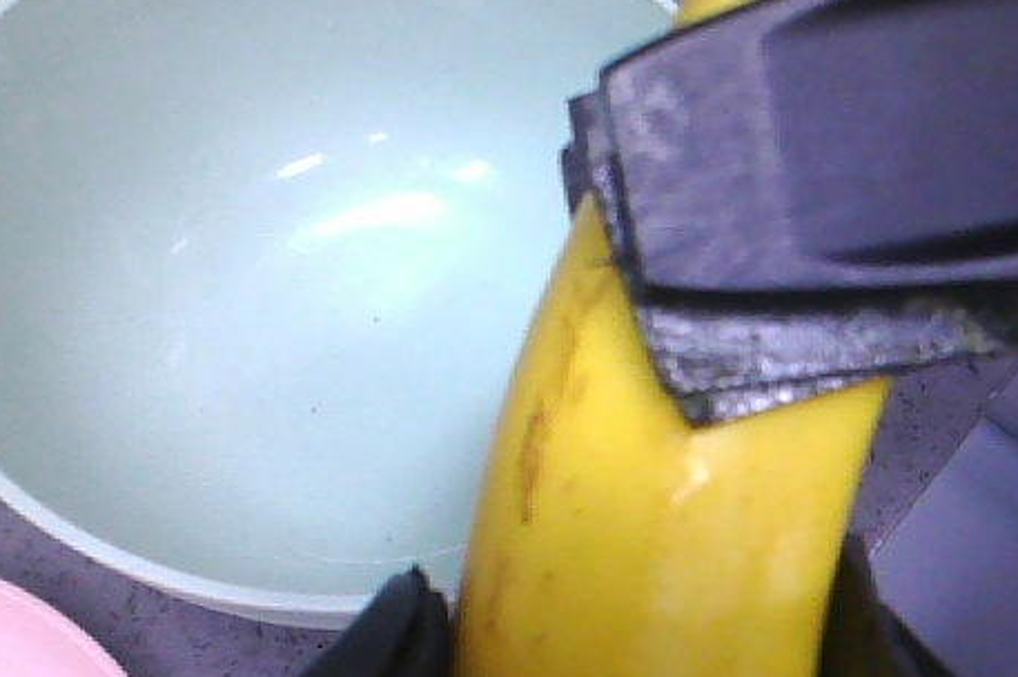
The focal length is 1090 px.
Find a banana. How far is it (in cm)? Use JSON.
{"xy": [651, 568], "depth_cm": 9.9}
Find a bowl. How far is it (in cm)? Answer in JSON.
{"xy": [250, 201], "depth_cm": 32.6}
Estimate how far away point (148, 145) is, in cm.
29.9
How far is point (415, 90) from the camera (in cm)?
32.8
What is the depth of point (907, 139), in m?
0.08
